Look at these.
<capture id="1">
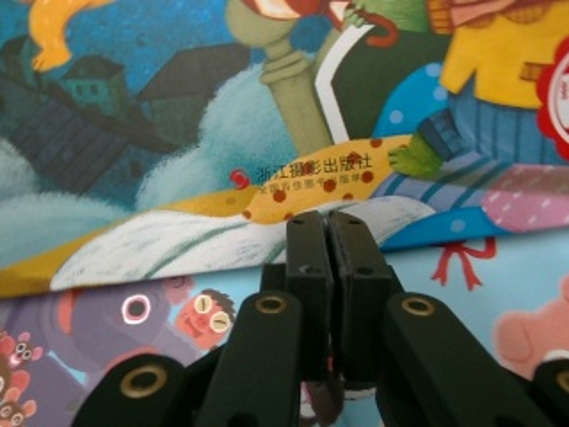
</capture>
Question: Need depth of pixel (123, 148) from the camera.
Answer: 10.7 cm or so.

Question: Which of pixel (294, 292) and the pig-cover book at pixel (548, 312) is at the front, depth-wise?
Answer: It's pixel (294, 292).

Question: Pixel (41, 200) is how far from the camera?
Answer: Approximately 11.0 cm.

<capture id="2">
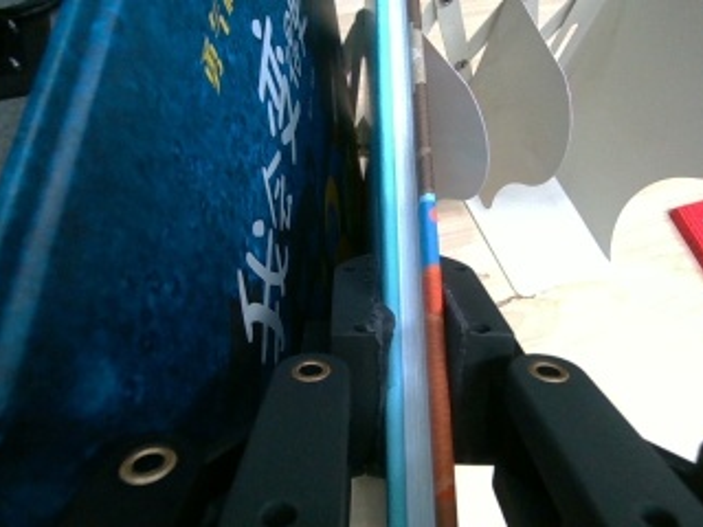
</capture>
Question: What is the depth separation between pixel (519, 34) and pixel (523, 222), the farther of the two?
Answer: Depth difference is 11.5 cm.

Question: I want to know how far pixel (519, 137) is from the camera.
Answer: 30.0 cm from the camera.

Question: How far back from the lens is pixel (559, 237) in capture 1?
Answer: Its depth is about 11.1 cm.

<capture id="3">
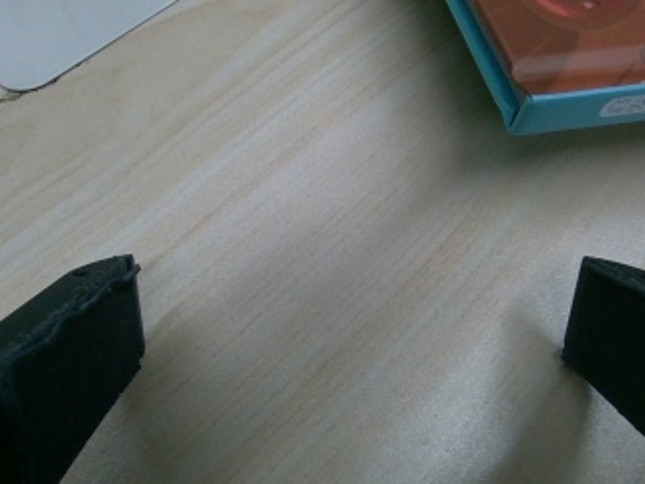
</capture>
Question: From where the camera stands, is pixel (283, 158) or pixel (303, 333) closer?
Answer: Closer: pixel (303, 333)

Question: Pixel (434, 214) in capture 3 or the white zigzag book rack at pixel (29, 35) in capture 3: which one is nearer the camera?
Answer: That's pixel (434, 214) in capture 3.

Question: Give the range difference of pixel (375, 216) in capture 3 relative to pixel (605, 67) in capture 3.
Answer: 2.7 cm more distance.

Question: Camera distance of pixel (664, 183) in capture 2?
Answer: The depth is 40.9 cm.

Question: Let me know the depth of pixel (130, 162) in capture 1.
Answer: 10.7 cm or so.

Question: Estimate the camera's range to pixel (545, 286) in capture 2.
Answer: About 36.1 cm from the camera.

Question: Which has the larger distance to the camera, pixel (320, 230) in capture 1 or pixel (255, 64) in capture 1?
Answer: My answer is pixel (255, 64) in capture 1.

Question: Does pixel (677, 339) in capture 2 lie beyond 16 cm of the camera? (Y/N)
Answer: Y

